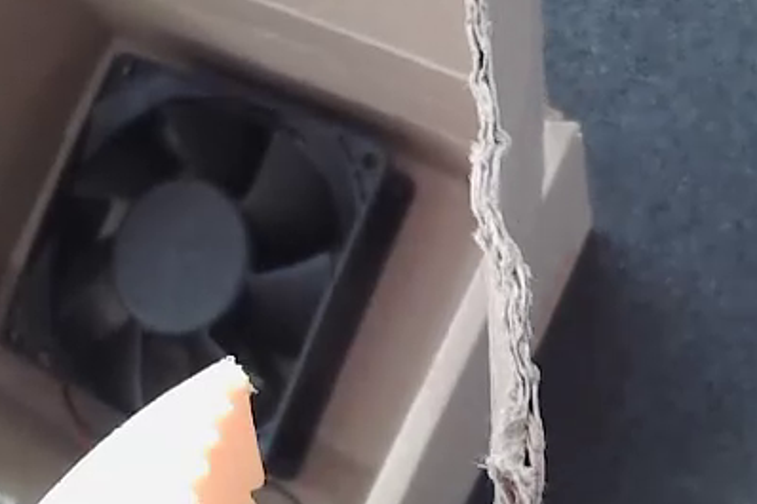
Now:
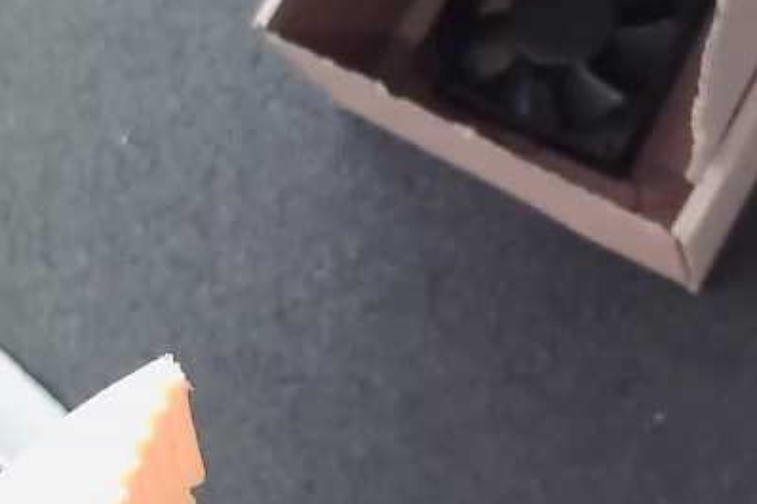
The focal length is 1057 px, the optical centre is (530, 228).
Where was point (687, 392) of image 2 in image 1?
out of view
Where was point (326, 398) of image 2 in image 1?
out of view
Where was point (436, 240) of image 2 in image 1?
out of view
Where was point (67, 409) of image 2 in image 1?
out of view
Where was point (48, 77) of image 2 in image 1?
out of view
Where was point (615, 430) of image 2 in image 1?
out of view
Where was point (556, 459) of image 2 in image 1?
out of view
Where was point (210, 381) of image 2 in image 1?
out of view
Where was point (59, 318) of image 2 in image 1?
out of view
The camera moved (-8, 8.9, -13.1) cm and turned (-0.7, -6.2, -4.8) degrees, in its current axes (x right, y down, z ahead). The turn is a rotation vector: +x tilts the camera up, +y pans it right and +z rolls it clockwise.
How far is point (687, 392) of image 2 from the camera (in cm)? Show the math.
Same point in image 1: out of view, so can't triangulate
Depth by eye: about 39.0 cm
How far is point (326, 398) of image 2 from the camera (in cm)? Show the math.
Same point in image 1: out of view, so can't triangulate
Depth by eye: about 41.7 cm
